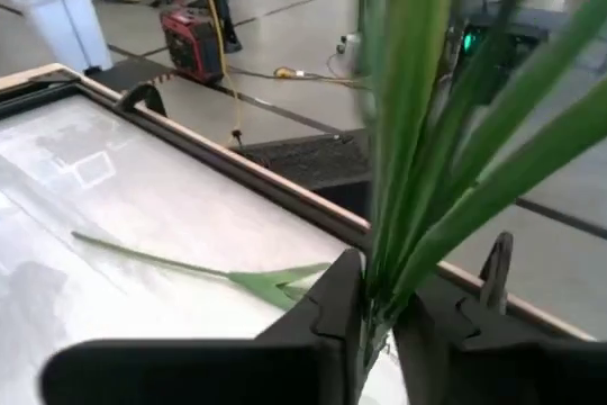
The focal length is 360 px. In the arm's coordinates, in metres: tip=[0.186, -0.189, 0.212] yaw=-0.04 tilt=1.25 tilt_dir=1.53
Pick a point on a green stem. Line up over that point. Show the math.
Green stem: pixel (84, 237)
Going straight down, the gripper lands at: (375, 266)
Error right in the picture ≈ -0.289 m
Error up in the picture ≈ 0.210 m
Picture right, in the arm's axes = (cos(yaw), sin(yaw)) = (cos(-0.04), sin(-0.04)) = (0.999, -0.040)
Picture up, in the arm's axes = (-sin(yaw), cos(yaw)) = (0.040, 0.999)
Move = error right × picture right + error up × picture up = -0.289 × (0.999, -0.040) + 0.210 × (0.040, 0.999) = (-0.280, 0.221) m
New position = tip + move = (0.186, -0.189) + (-0.280, 0.221) = (-0.094, 0.032) m
Distance to move = √((-0.280)² + 0.221²) = 0.357 m
Already lined up (within 0.02 m)? 0.357 ≥ 0.02, so no
